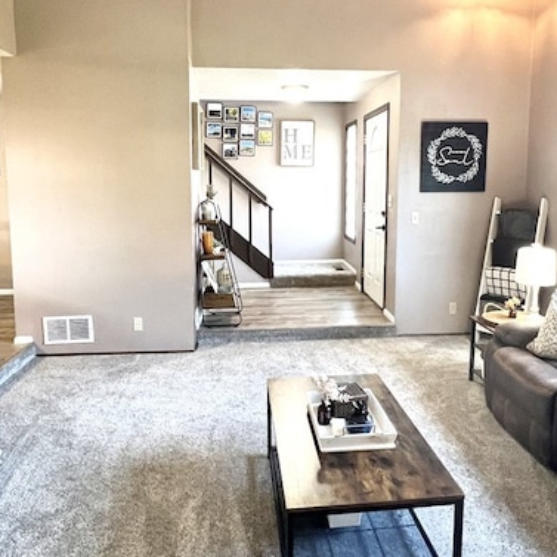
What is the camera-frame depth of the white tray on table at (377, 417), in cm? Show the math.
Edge pixels: (310, 424), (393, 425)
Physical span across the line of sight ~ 33.4 cm
Apparent span = sqrt((393 - 310)**2 + (425 - 424)**2) = 83 px
Focal length ~ 530 px
Depth = focal length * physical span / apparent span = 530 * 33.4 / 83 = 213.3 cm
